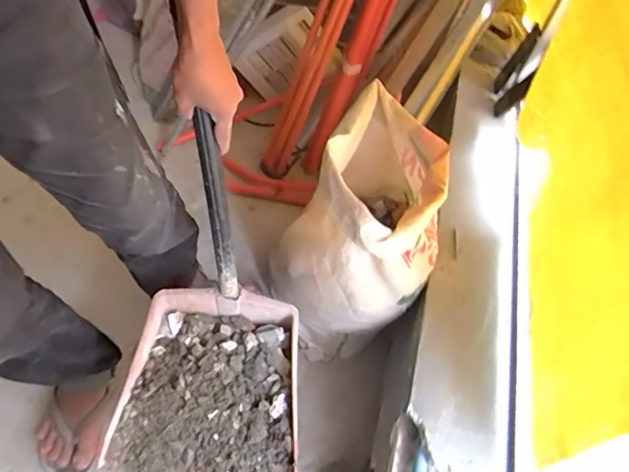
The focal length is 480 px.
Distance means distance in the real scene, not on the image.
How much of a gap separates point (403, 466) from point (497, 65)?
990 millimetres

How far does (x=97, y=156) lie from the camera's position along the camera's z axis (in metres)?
0.526

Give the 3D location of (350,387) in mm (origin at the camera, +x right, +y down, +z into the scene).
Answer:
(72, 301, 956)

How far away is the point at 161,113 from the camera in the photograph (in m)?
1.280

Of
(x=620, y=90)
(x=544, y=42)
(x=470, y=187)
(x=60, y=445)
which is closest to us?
(x=620, y=90)

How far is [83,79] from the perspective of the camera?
0.476 metres

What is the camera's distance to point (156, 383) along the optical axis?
702mm

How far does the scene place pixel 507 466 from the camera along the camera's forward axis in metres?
0.666

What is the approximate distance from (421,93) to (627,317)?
82.6cm

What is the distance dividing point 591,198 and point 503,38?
643mm

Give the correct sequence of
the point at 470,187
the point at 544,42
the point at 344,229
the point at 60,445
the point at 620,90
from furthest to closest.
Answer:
1. the point at 470,187
2. the point at 544,42
3. the point at 60,445
4. the point at 620,90
5. the point at 344,229

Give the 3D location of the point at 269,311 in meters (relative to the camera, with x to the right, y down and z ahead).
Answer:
(-0.070, 0.117, 0.746)

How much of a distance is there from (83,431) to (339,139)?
69.2cm

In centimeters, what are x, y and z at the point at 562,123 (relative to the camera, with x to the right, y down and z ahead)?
(46.2, -20.9, 89.5)

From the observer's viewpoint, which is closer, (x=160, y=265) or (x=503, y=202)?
(x=160, y=265)

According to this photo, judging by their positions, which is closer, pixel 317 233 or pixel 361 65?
pixel 317 233

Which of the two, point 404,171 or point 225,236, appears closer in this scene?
point 225,236

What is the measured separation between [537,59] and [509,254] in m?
0.411

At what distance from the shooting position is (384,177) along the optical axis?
3.043ft

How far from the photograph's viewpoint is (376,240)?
619mm

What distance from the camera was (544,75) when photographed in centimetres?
97.6

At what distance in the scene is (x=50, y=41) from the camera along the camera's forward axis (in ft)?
1.451

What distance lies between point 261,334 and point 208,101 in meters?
0.366
